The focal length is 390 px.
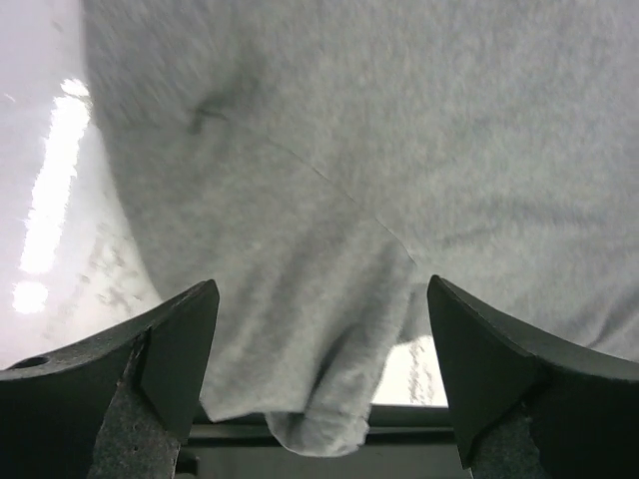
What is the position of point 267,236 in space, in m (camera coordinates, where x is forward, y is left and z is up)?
(0.227, 0.034, 0.003)

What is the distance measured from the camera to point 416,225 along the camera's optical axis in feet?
0.88

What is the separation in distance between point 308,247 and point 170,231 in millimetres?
79

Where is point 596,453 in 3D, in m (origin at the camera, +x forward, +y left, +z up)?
(0.060, -0.042, -0.033)

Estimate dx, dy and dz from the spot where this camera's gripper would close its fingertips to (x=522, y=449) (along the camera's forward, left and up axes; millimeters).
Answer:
(-71, -42, -24)

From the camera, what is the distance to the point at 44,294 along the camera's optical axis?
189 mm

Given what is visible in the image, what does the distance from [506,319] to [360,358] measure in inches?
6.37

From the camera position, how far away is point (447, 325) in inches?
4.89

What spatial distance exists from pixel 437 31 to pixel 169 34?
0.15 meters

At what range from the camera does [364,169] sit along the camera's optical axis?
24.0 centimetres

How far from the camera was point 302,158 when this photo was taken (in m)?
0.22

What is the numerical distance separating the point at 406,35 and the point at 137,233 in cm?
18.7

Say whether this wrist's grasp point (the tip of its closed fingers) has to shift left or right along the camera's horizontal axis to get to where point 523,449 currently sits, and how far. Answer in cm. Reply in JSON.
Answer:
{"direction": "right", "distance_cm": 4.2}

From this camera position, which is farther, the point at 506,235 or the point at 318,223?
the point at 506,235

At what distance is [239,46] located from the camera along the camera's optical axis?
0.633ft

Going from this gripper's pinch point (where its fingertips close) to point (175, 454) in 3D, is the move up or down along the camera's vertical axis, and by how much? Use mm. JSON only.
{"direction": "down", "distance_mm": 41}

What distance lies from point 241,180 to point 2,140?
104 mm

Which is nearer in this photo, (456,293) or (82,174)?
(456,293)

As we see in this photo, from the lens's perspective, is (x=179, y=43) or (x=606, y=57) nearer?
(x=179, y=43)

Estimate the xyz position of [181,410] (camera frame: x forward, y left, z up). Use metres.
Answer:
(0.112, 0.042, -0.049)

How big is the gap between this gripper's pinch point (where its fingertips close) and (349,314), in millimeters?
118

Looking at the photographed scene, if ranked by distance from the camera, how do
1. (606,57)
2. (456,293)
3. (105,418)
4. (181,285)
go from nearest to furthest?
(105,418) → (456,293) → (181,285) → (606,57)

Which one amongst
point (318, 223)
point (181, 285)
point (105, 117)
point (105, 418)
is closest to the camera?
point (105, 418)

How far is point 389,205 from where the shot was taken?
0.26 metres

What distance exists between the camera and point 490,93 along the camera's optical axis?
26.2cm

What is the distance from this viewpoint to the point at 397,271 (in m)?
0.27
